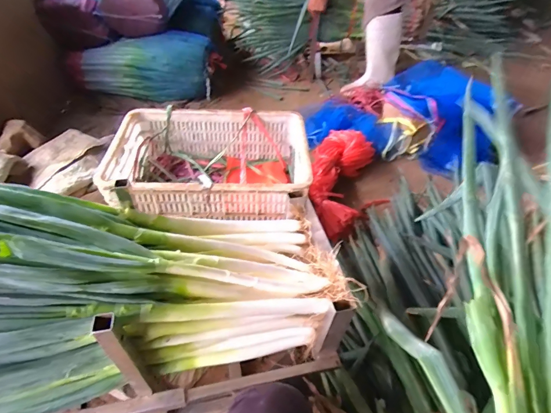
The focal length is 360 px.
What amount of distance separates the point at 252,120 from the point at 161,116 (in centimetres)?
29.5

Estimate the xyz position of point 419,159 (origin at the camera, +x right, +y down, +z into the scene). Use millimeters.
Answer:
(551, -179, 1359)

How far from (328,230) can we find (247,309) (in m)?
0.54

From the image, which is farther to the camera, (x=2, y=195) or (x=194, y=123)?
(x=194, y=123)

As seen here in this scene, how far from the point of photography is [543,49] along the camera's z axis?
7.104 ft

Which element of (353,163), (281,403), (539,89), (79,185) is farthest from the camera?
(539,89)

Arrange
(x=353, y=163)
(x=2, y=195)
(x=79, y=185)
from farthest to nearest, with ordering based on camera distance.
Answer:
1. (x=353, y=163)
2. (x=79, y=185)
3. (x=2, y=195)

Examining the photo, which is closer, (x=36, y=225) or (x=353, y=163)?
(x=36, y=225)

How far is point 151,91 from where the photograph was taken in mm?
1569

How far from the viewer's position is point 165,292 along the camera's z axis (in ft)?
1.81

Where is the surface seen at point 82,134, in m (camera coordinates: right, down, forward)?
(-0.637, -0.236, 1.169)

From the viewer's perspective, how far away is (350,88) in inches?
65.83

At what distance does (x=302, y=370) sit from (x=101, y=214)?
47.2cm

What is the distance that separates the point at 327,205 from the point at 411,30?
1.18m

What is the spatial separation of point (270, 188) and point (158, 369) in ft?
1.42

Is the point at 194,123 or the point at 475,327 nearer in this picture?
the point at 475,327

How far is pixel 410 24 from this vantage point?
5.651ft

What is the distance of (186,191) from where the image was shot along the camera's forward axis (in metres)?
0.83

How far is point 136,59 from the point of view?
146.9 cm

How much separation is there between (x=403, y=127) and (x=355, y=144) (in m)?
0.20

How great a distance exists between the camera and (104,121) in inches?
60.64

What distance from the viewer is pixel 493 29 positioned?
6.657 feet

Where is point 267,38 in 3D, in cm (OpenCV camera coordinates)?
(-4.0, -82.7, 174.6)
